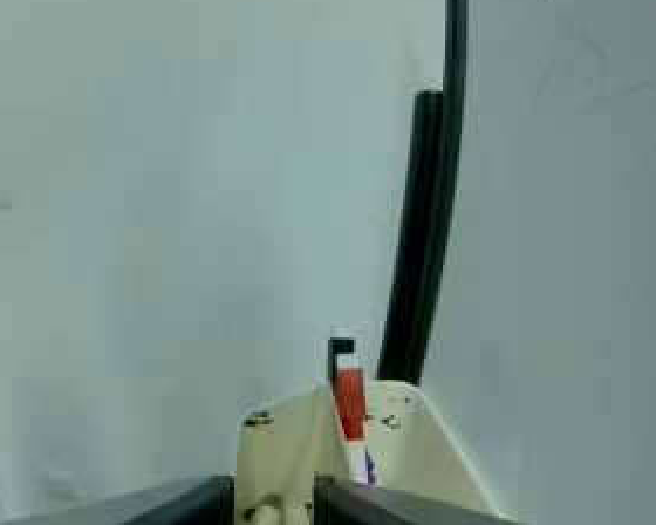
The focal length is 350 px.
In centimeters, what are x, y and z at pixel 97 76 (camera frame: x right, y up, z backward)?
(-37.9, 33.0, -49.6)

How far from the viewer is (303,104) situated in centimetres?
56.7

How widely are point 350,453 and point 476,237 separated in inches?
4.43

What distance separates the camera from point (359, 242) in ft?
2.05

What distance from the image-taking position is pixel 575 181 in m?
0.10

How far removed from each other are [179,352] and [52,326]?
264 mm

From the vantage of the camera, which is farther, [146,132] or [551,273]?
[146,132]

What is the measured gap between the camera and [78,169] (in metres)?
0.52

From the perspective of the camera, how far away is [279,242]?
60.1 cm

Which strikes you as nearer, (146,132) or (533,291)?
(533,291)

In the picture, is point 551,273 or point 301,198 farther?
point 301,198

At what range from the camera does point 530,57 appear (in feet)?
0.39

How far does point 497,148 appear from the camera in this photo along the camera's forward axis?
0.465 feet

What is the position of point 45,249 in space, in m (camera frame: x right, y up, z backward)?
(-0.512, 0.035, -0.528)

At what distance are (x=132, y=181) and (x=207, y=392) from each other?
41.6cm

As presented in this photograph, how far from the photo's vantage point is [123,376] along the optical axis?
0.59 m

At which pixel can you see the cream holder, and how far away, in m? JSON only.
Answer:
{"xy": [429, 451], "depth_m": 0.166}

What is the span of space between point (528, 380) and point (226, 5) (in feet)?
2.17
